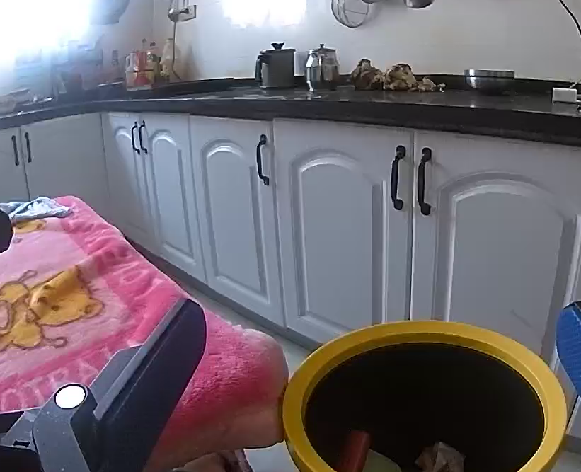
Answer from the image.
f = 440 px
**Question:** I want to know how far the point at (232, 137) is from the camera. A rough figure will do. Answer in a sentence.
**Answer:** The point at (232, 137) sits 117 centimeters from the camera.

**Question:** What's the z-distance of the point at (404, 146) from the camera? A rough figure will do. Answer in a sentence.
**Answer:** Along the camera's viewing axis, the point at (404, 146) is 79 centimeters out.

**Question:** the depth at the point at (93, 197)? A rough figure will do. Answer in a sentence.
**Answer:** The depth of the point at (93, 197) is 193 centimeters.

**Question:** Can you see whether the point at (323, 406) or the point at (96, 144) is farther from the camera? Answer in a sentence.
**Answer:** Comparing the point at (323, 406) with the point at (96, 144), the object at greater depth is the point at (96, 144).

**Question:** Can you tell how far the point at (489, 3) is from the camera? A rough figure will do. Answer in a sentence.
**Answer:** The depth at the point at (489, 3) is 104 centimeters.

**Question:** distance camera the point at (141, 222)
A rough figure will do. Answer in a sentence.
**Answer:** Looking through the camera, the point at (141, 222) is about 182 centimeters away.

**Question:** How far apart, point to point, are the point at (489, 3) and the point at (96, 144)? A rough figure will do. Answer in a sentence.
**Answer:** The 3D distance between the point at (489, 3) and the point at (96, 144) comes to 175 centimeters.

